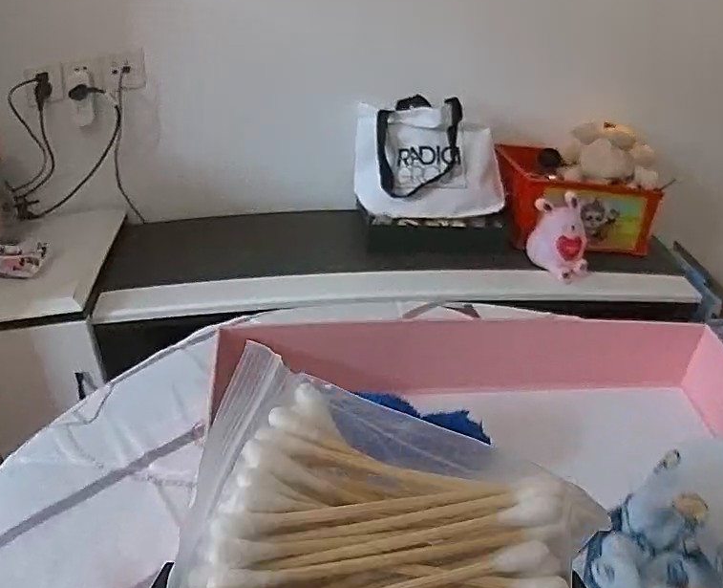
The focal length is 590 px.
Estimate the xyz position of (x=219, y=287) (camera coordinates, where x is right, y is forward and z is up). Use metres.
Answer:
(-0.252, 1.027, 0.017)

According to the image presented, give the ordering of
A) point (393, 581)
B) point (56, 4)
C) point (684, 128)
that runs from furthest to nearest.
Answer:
point (684, 128) → point (56, 4) → point (393, 581)

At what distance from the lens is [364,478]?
9.9 centimetres

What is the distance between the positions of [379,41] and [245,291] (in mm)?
522

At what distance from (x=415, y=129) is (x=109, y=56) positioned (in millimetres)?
592

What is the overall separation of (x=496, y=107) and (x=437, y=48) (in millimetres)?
168

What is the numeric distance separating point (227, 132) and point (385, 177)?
0.311 m

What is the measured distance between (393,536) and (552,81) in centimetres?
116.9

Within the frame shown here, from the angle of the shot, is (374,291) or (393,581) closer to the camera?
(393,581)

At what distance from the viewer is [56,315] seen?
89.1cm

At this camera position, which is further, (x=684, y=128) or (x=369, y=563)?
(x=684, y=128)

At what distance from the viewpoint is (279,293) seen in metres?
1.015

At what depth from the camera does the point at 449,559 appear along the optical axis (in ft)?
0.295

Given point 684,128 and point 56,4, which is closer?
point 56,4

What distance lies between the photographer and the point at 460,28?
3.348ft

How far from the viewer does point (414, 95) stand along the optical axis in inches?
42.82

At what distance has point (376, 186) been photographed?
1.131 metres

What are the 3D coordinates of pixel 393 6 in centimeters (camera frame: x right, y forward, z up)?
(5.7, 99.0, 53.6)

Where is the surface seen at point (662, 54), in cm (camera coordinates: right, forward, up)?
(62.4, 106.4, 54.5)

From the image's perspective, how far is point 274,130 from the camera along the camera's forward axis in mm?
1087

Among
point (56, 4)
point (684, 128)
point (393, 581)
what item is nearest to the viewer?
point (393, 581)

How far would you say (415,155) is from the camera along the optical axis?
1.110 metres

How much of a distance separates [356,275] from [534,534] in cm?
98.2
